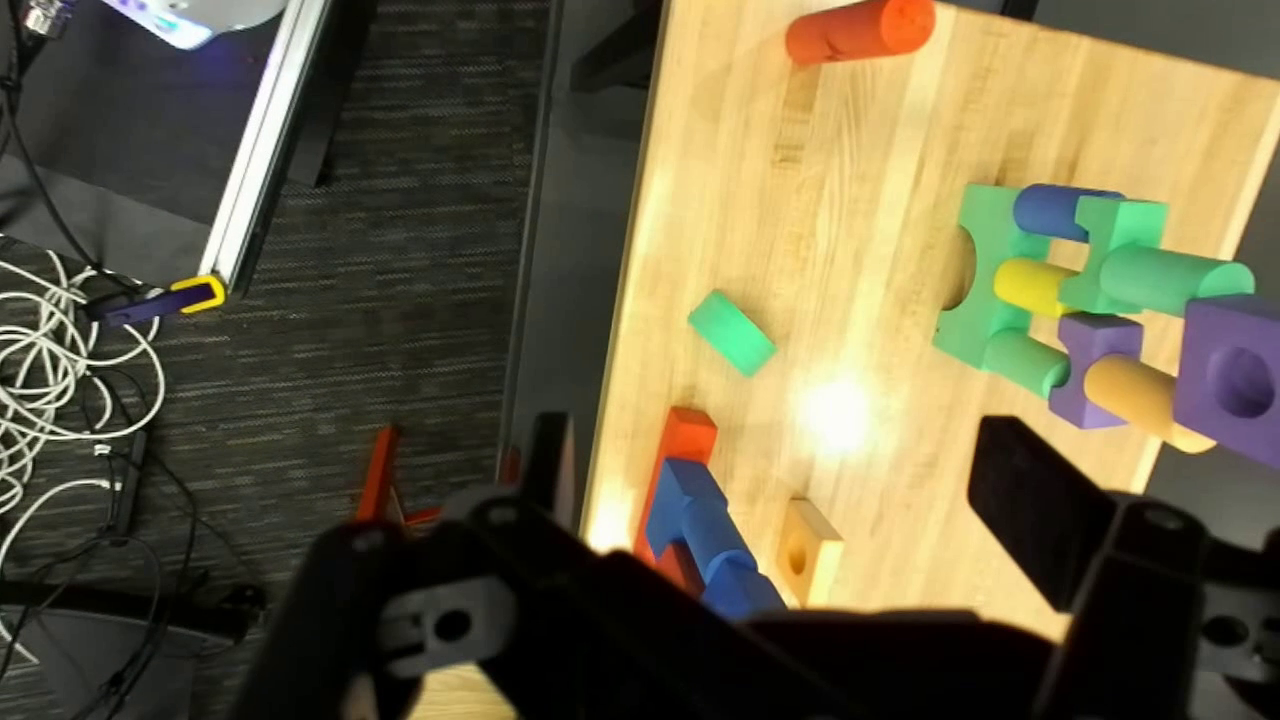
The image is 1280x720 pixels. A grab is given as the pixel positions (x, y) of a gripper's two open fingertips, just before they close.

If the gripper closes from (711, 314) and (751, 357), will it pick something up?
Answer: No

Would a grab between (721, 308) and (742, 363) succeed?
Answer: No

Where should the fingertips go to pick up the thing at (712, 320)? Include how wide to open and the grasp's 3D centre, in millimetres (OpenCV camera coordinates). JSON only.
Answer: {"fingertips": [[706, 357], [752, 311]], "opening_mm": 56, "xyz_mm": [77, -22, 637]}

